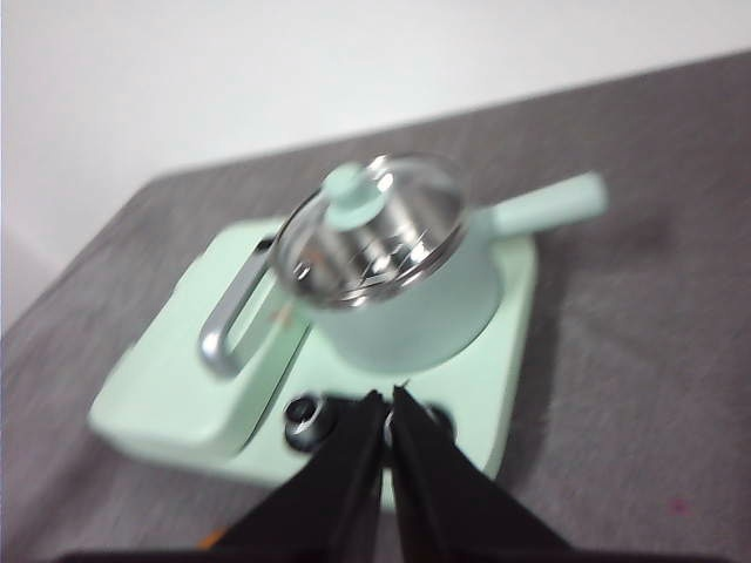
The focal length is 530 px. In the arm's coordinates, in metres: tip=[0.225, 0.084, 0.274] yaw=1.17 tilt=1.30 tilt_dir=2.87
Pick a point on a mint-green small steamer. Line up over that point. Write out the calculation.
Mint-green small steamer: pixel (411, 299)
Spot straight below the gripper: below the picture
Error right in the picture ≈ -0.037 m
Error up in the picture ≈ 0.181 m
Picture right, in the arm's axes = (cos(yaw), sin(yaw)) = (cos(1.17), sin(1.17)) = (0.390, 0.921)
Picture up, in the arm's axes = (-sin(yaw), cos(yaw)) = (-0.921, 0.390)
Move = error right × picture right + error up × picture up = -0.037 × (0.390, 0.921) + 0.181 × (-0.921, 0.390) = (-0.181, 0.037) m
New position = tip + move = (0.225, 0.084) + (-0.181, 0.037) = (0.044, 0.121) m
Distance to move = √((-0.181)² + 0.037²) = 0.185 m
Already lined up (within 0.02 m)? 0.185 ≥ 0.02, so no
